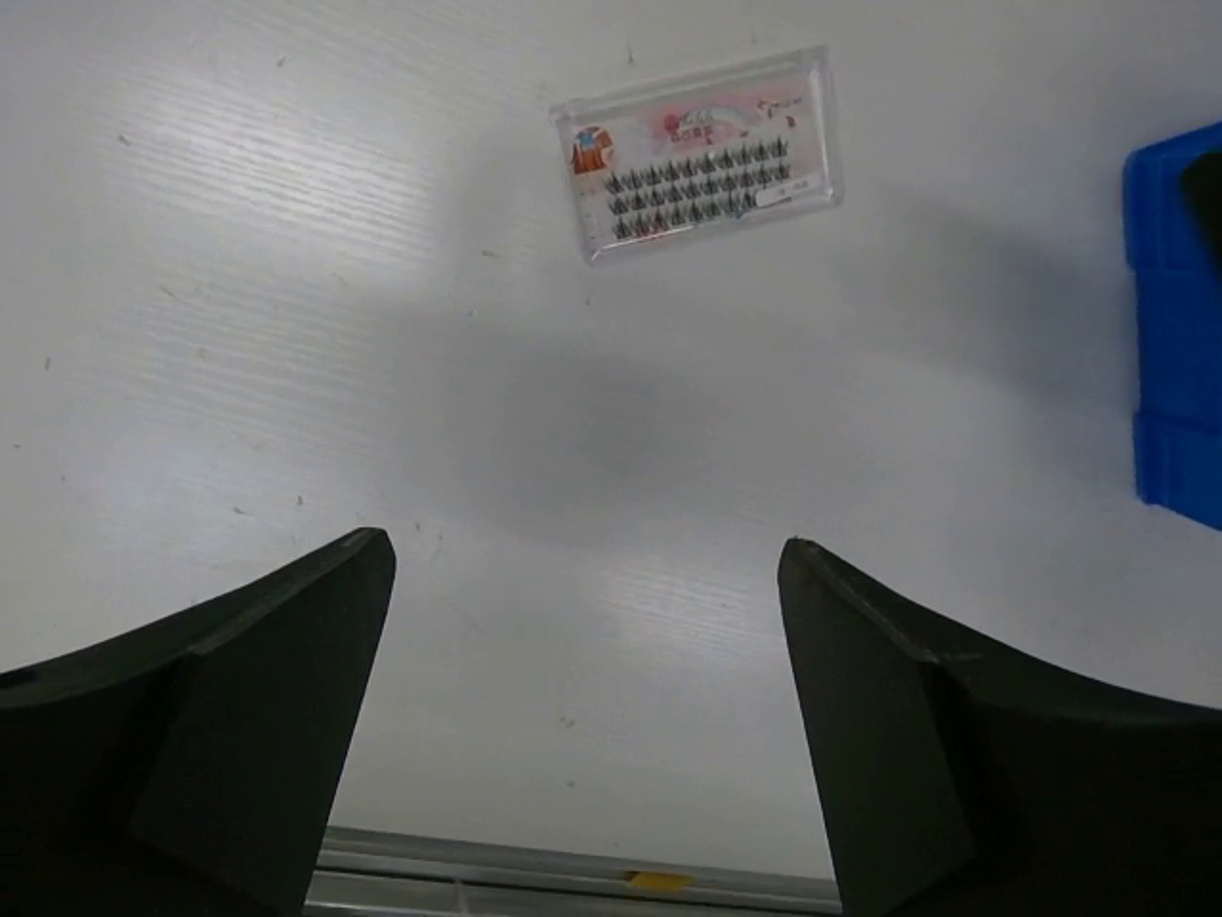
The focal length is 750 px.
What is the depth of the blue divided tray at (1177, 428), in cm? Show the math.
Actual span ≈ 18.4 cm
Edge pixels: (1173, 140), (1173, 509)
Span in the image = 509 - 140 = 369 px
Depth = focal length * actual span / span in the image = 750 * 18.4 / 369 = 37.4 cm
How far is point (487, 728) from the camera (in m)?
0.38
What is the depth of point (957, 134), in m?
0.33
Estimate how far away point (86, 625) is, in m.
0.33
